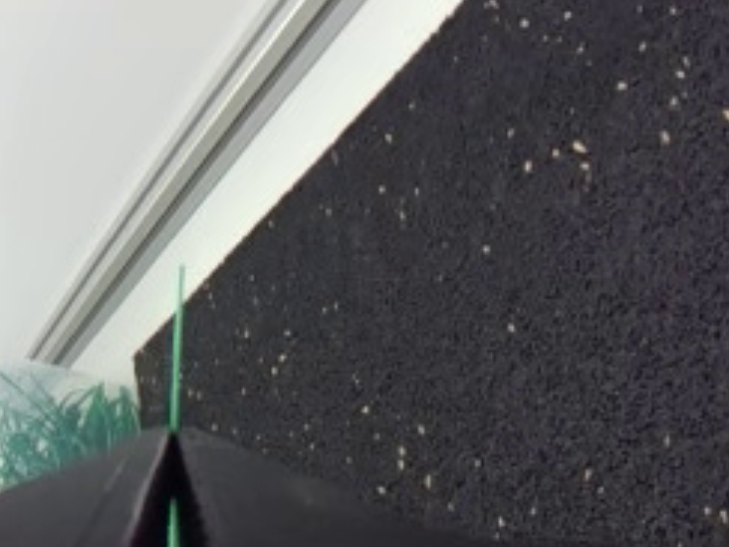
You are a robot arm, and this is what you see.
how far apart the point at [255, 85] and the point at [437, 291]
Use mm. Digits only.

225

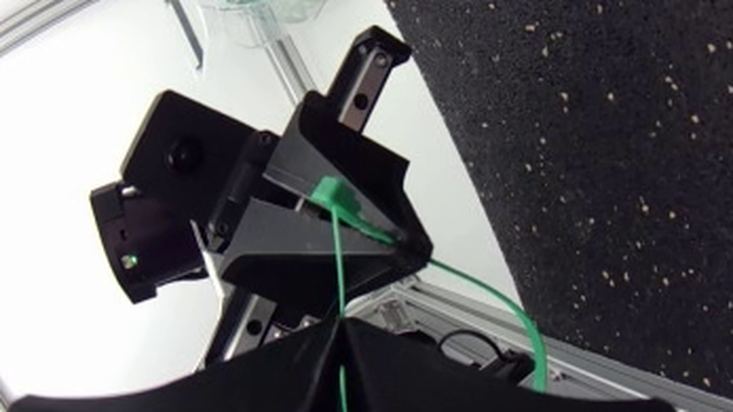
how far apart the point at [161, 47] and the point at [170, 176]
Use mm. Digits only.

638

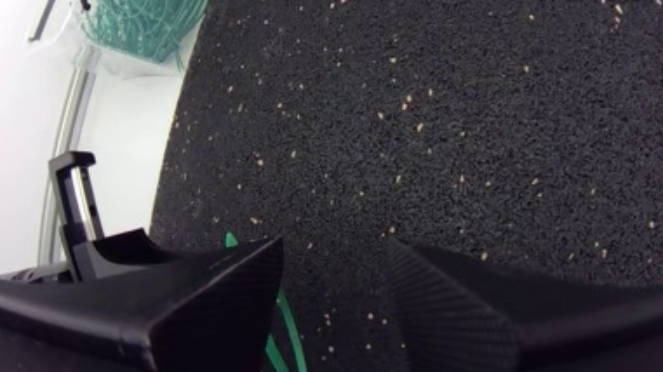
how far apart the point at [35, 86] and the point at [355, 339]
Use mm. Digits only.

697

